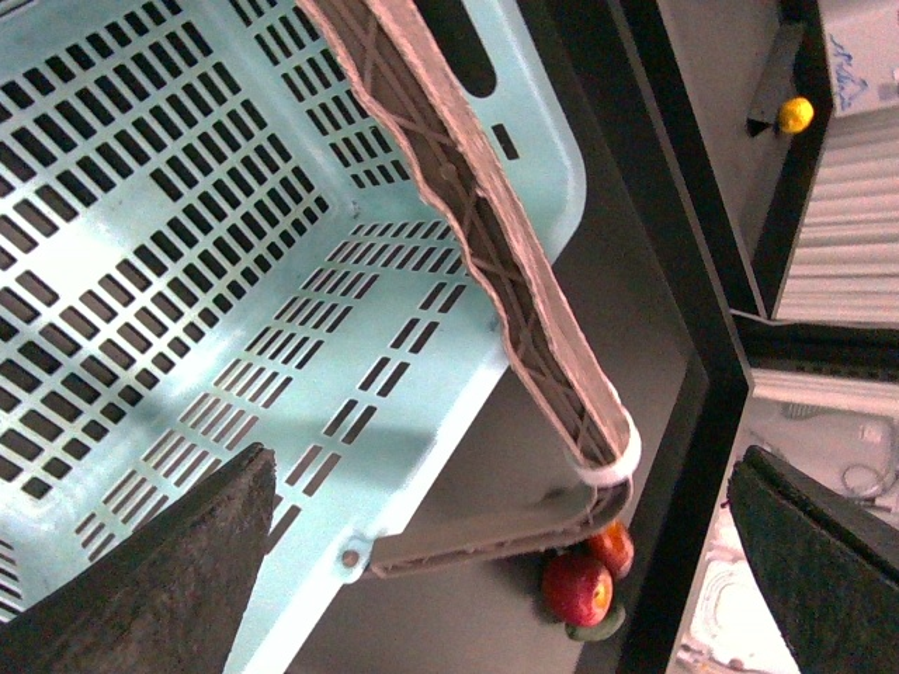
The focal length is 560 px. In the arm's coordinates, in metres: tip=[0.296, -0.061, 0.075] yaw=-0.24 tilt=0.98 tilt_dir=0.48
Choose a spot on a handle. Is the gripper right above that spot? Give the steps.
Handle: pixel (492, 268)
Spot straight below the gripper: (25, 392)
Offset right in the picture: about 0.020 m
Offset up in the picture: about 0.040 m
Picture right, in the arm's axes = (cos(yaw), sin(yaw)) = (cos(-0.24), sin(-0.24)) = (0.971, -0.238)
Picture up, in the arm's axes = (-sin(yaw), cos(yaw)) = (0.238, 0.971)
Move = offset right * picture right + offset up * picture up = 0.020 * (0.971, -0.238) + 0.040 * (0.238, 0.971) = (0.029, 0.034) m
Goal = tip + move = (0.296, -0.061) + (0.029, 0.034) = (0.325, -0.027) m
Distance to move = sqrt(0.029^2 + 0.034^2) = 0.045 m
Lined up (within 0.02 m)? 0.045 >= 0.02, so no
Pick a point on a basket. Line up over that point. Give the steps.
Basket: pixel (212, 211)
Spot straight below the gripper: (25, 392)
Offset right in the picture: about 0.095 m
Offset up in the picture: about 0.123 m
Picture right, in the arm's axes = (cos(yaw), sin(yaw)) = (cos(-0.24), sin(-0.24)) = (0.971, -0.238)
Picture up, in the arm's axes = (-sin(yaw), cos(yaw)) = (0.238, 0.971)
Move = offset right * picture right + offset up * picture up = 0.095 * (0.971, -0.238) + 0.123 * (0.238, 0.971) = (0.122, 0.097) m
Goal = tip + move = (0.296, -0.061) + (0.122, 0.097) = (0.418, 0.036) m
Distance to move = sqrt(0.122^2 + 0.097^2) = 0.156 m
Lined up already (within 0.02 m)? 0.156 >= 0.02, so no
